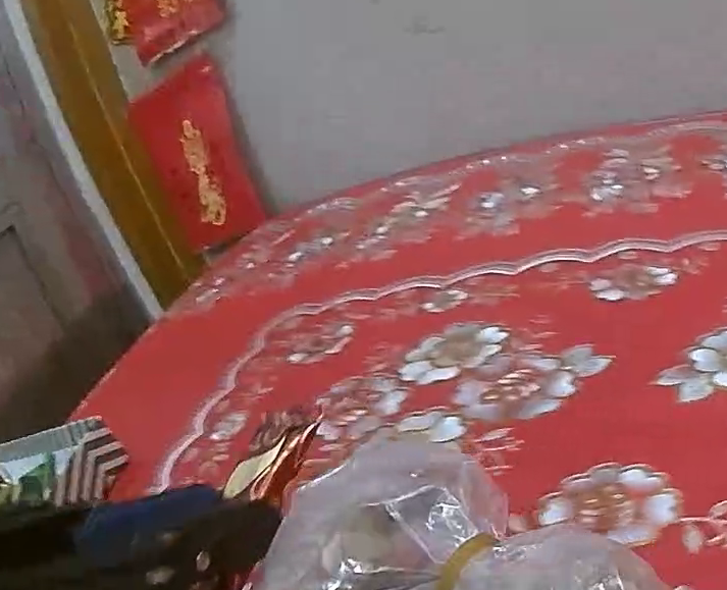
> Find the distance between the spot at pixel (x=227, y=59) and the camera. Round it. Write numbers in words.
Seventy-nine centimetres.
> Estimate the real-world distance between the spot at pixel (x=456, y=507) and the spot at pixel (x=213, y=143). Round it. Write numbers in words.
Eighty-one centimetres.
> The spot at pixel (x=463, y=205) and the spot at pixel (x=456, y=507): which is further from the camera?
The spot at pixel (x=463, y=205).
